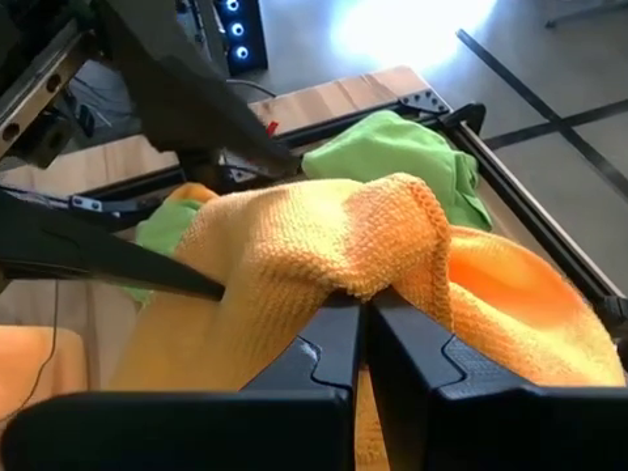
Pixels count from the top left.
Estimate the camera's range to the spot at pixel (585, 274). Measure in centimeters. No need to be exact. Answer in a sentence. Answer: Along the camera's viewing axis, the spot at pixel (585, 274) is 49 cm out.
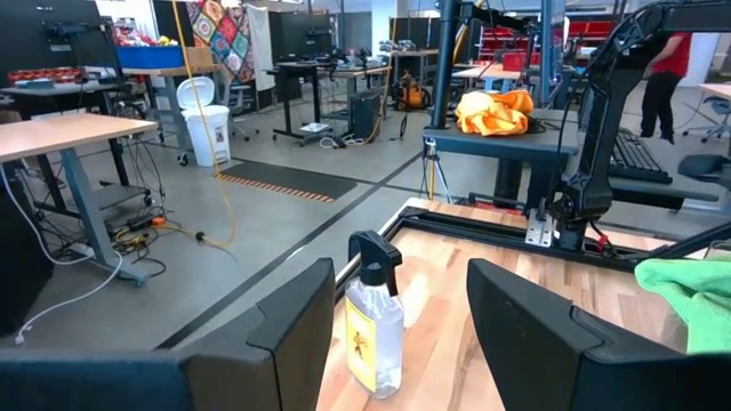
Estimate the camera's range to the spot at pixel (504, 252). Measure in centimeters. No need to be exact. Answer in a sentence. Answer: Along the camera's viewing axis, the spot at pixel (504, 252) is 80 cm out.
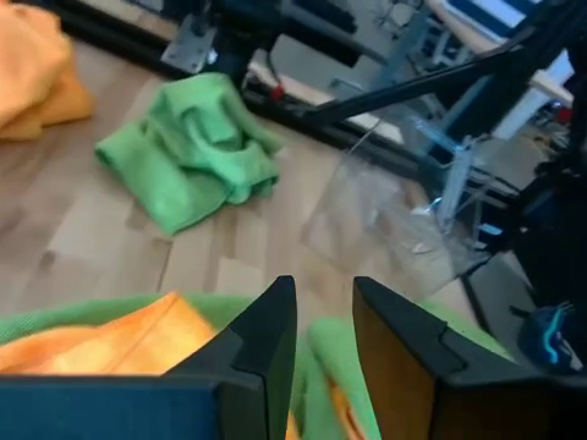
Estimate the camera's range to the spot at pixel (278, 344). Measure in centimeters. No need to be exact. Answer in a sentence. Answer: Along the camera's viewing axis, the spot at pixel (278, 344) is 7 cm out.
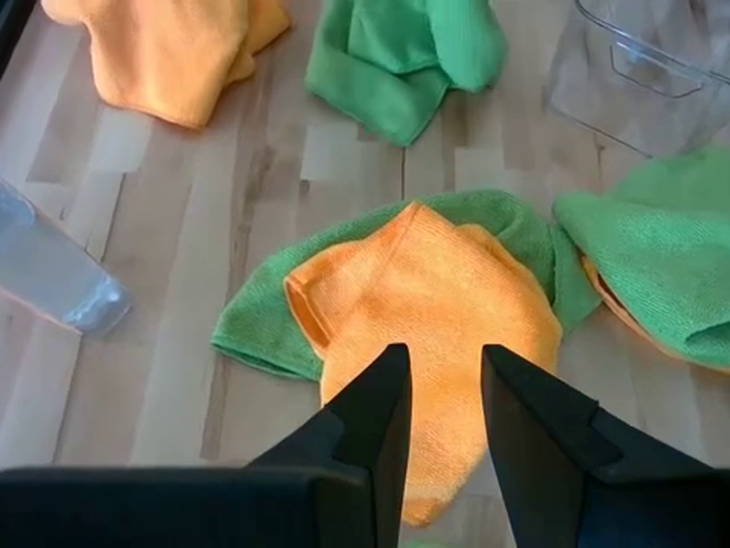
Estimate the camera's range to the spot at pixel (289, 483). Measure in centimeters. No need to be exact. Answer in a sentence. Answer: Along the camera's viewing axis, the spot at pixel (289, 483) is 4 cm out.
